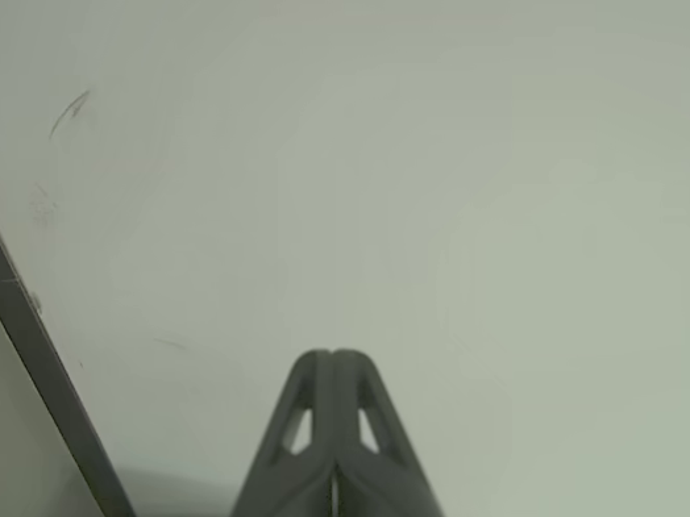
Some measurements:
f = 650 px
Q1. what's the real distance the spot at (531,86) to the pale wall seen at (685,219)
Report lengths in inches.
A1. Estimated: 7.3 inches.

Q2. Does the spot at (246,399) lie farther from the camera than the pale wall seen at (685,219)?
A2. Yes.

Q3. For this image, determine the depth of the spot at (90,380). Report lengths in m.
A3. 0.743 meters.

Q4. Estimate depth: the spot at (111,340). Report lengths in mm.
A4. Looks like 707 millimeters.

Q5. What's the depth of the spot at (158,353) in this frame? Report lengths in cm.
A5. The camera is 71.0 centimeters from the spot at (158,353).

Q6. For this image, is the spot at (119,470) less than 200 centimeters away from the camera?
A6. Yes.

